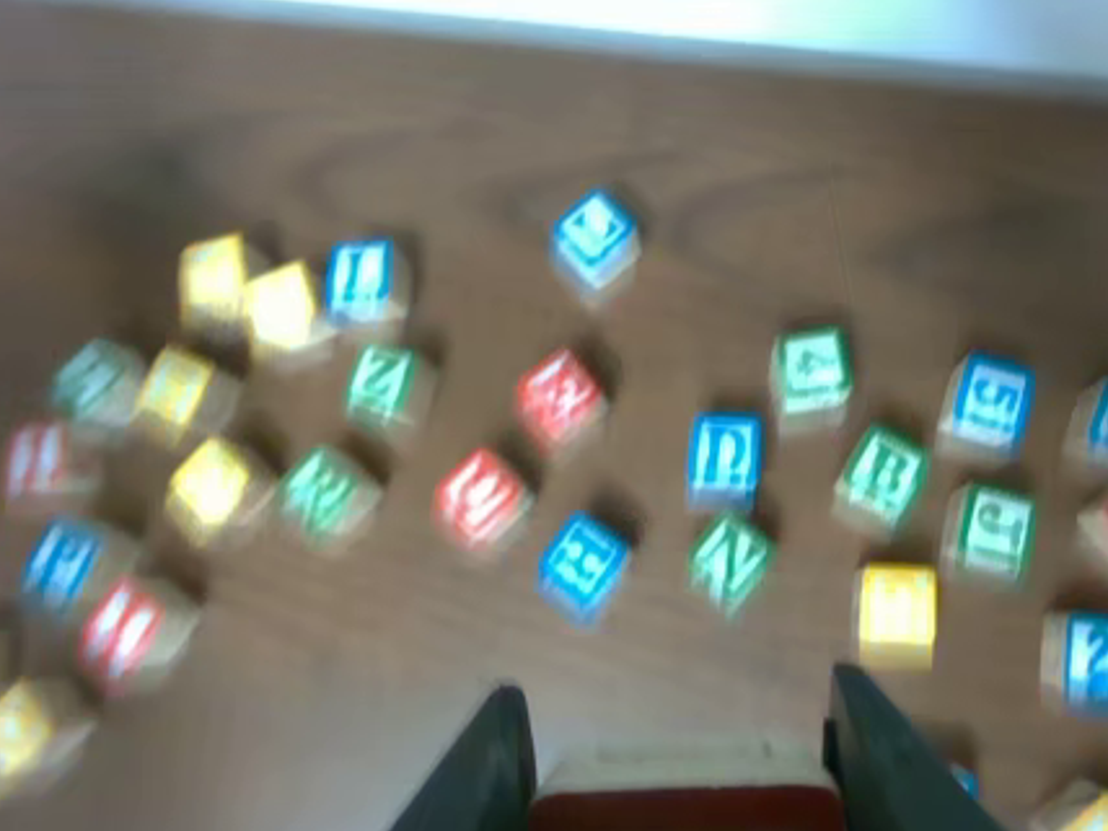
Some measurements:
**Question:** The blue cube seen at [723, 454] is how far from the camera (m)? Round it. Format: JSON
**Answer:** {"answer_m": 0.37}

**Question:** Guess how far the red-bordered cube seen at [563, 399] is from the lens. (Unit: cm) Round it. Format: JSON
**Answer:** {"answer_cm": 38}

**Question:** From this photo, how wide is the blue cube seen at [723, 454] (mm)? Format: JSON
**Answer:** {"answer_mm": 32}

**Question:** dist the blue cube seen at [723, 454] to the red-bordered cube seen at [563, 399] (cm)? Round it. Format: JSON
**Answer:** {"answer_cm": 8}

